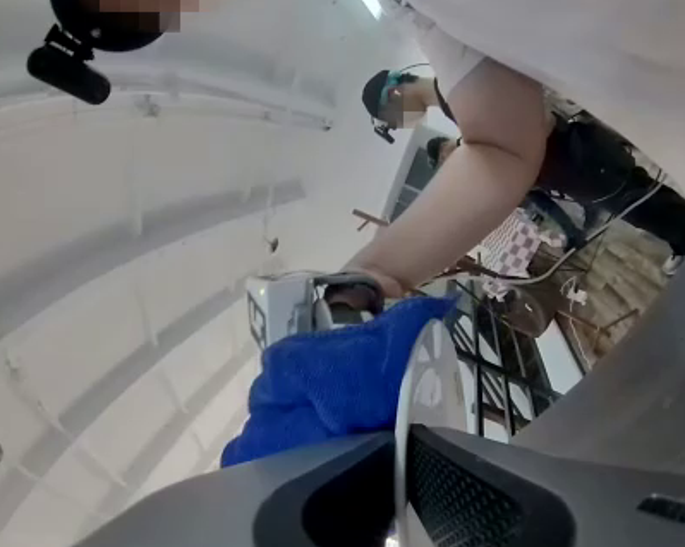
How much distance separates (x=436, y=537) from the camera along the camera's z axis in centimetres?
6.6

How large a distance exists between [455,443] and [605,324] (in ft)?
6.30

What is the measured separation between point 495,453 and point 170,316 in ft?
12.05

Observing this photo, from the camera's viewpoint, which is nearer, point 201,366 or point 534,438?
point 534,438

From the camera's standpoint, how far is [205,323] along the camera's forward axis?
347.2 centimetres

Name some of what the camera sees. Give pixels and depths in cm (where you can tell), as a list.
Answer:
- cloth [332,391]: 9.5 cm
- white plate [412,372]

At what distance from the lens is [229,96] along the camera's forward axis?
2074mm

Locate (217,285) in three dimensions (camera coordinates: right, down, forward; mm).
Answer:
(-1765, 145, 3624)

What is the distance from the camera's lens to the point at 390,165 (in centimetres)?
401.9

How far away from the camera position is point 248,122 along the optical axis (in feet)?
8.37

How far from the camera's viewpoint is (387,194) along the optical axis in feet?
14.11

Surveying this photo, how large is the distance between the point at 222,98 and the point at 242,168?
112.6 cm

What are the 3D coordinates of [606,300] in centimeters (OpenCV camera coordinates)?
(174.2, 14.4, 117.2)

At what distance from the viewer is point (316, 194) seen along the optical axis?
4495 mm

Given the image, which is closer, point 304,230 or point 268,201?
point 268,201

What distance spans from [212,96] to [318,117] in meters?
1.85

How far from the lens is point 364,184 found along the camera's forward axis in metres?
4.26

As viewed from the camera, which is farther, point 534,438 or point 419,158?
point 419,158
